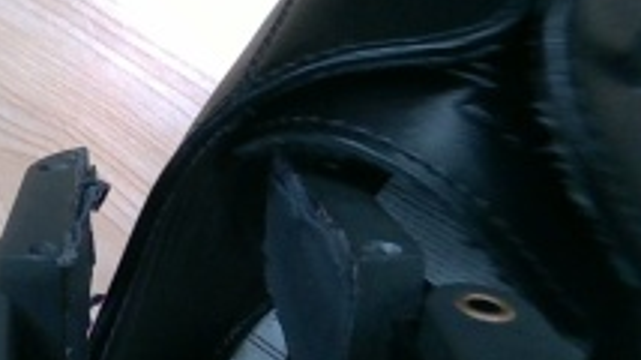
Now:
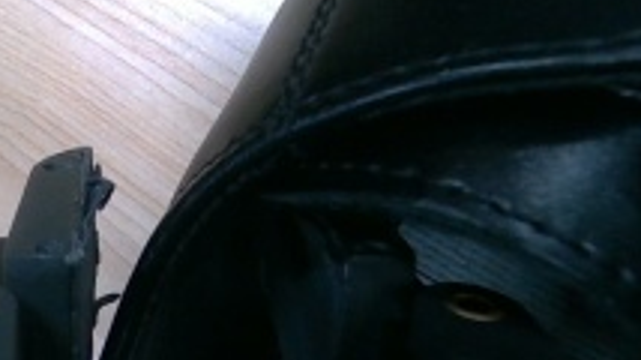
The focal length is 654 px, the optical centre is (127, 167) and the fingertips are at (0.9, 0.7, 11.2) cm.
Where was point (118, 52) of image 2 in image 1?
[147, 81]
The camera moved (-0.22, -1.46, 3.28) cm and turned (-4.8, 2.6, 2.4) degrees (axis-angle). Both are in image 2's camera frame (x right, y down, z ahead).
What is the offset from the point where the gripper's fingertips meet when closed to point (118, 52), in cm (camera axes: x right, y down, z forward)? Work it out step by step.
Same point in image 1: (147, 81)
Lens distortion: small
Corrected for the turn = (147, 81) rotated by (4.8, -2.6, -2.4) degrees = (113, 24)
Parallax in y = 24 - 52 = -28 px
Pixels from centre = 24 - 167 = -143 px
Depth = (focal length * move down - pixels from centre * move ahead) / parallax = (654 * (-1.46) - (-143) * 3.28) / (-28) = (-954.84 - (-469.04)) / (-28) = -485.8 / (-28) = 17.4 cm
Right of the camera = (x - centre x) * depth / focal length = (118 - 127) * 17.4 / 654 = -0.2 cm
Down from the camera = (y - centre y) * depth / focal length = (52 - 167) * 17.4 / 654 = -3.1 cm
Offset = (right, down, depth) - fingertips = (-0.2, -3.1, 17.4) - (0.9, 0.7, 11.2) = (-1.1, -3.8, 6.2) cm
Would closing now pinch that exact spot? no
